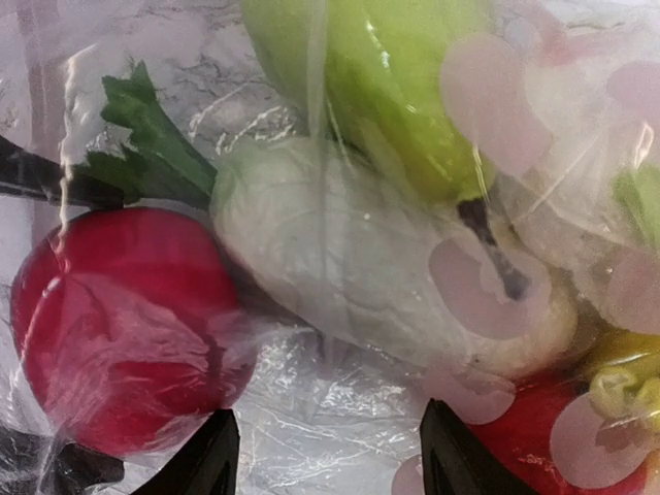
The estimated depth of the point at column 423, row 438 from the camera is 0.092 meters.
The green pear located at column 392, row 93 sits 0.055 meters from the camera.
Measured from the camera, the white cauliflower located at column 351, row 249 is 0.077 meters away.
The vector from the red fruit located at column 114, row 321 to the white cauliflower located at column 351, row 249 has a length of 0.060 meters.
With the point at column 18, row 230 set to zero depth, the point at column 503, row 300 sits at -0.086 meters.
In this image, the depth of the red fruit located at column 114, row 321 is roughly 0.076 meters.
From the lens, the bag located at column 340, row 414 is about 0.136 meters away.
